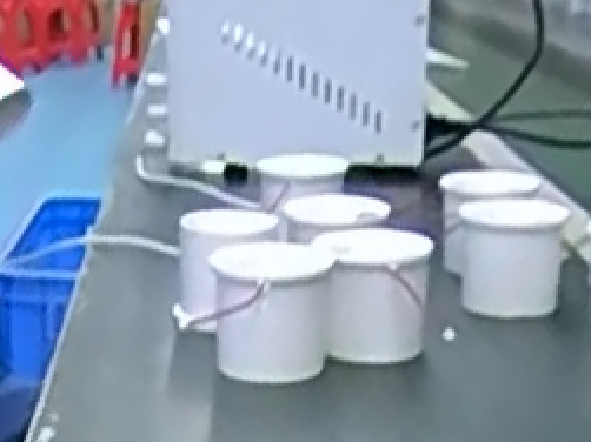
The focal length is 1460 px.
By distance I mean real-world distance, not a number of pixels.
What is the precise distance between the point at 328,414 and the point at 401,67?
529mm

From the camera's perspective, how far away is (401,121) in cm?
111.9

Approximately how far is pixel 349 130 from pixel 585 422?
55.5 centimetres

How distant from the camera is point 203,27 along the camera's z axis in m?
1.128

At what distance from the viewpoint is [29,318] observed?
59.36 inches

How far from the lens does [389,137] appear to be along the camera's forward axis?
44.64 inches

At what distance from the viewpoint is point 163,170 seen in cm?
114.6

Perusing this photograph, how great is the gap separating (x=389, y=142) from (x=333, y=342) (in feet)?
1.489

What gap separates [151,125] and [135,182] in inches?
1.83

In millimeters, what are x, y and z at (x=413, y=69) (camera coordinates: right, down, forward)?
(88, -114, 1112)

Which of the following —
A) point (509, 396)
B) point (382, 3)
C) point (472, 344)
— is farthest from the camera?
point (382, 3)

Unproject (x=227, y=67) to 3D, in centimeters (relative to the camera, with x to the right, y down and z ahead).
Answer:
(-5.3, -11.9, 113.3)

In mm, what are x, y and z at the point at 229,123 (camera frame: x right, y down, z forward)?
(-52, -76, 1143)

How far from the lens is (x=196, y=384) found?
66.9cm

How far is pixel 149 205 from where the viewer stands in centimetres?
111.2

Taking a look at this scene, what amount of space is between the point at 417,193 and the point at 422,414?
0.489 metres

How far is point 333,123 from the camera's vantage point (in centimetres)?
114.5

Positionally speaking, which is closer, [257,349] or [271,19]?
[257,349]

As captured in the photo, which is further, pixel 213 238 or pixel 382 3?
pixel 382 3

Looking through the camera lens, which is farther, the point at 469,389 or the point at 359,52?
the point at 359,52

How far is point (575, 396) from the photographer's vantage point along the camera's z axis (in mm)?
648

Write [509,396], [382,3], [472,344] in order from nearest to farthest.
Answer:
[509,396], [472,344], [382,3]

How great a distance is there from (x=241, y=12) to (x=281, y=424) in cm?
57.0
